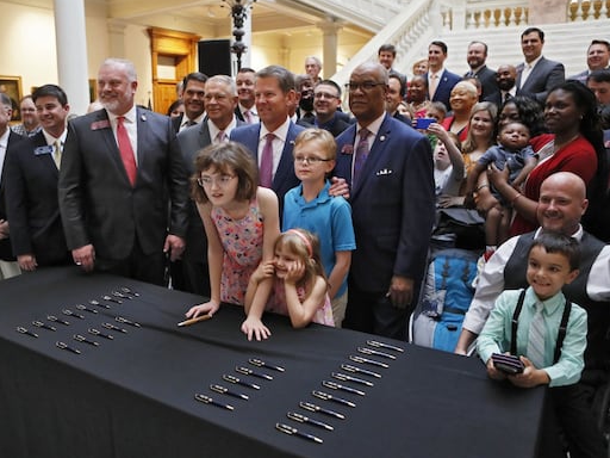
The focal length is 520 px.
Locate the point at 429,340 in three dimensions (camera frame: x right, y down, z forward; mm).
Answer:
(714, 639, 2984)

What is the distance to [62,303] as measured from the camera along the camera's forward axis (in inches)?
85.8

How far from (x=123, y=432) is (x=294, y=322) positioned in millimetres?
690

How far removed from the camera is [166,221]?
296 centimetres

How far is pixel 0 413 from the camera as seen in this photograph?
1910 millimetres

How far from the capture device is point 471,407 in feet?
4.54

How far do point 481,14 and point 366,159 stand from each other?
383 inches

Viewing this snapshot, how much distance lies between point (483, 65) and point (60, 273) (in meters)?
5.02

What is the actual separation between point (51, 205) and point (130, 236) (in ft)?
1.88

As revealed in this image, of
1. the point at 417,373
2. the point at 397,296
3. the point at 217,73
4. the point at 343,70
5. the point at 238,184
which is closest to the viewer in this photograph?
the point at 417,373

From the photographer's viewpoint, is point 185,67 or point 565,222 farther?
point 185,67

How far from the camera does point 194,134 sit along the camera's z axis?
10.7 ft

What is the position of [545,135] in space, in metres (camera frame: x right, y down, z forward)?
(1.47, -0.57, 3.20)

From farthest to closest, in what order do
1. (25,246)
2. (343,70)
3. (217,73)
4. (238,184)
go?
(343,70) → (217,73) → (25,246) → (238,184)

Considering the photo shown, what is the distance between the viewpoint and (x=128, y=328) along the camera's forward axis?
1.90 m

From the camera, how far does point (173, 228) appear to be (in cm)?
293

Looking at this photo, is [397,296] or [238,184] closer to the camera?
[238,184]

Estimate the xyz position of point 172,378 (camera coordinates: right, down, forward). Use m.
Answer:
(-0.40, 0.45, 1.55)

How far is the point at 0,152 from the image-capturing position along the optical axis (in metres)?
3.13

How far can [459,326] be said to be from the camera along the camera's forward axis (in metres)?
2.92

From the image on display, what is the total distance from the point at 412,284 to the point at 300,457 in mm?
1358

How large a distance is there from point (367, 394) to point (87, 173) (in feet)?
6.55

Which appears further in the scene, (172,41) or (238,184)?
(172,41)
